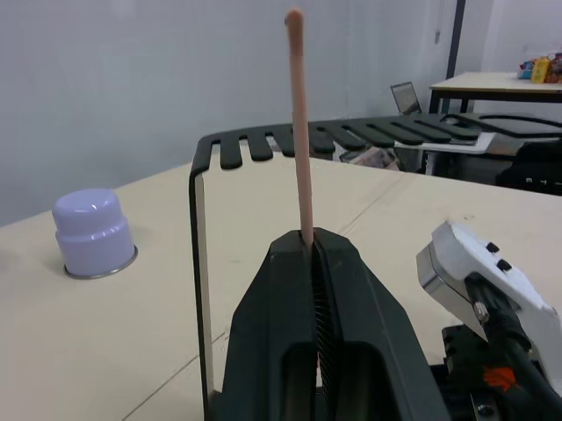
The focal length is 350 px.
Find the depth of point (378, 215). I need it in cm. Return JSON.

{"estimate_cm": 44.9}

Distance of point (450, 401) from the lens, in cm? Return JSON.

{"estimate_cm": 14.9}

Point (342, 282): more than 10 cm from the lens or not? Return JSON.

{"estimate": false}

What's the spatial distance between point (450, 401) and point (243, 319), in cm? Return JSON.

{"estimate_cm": 13.3}

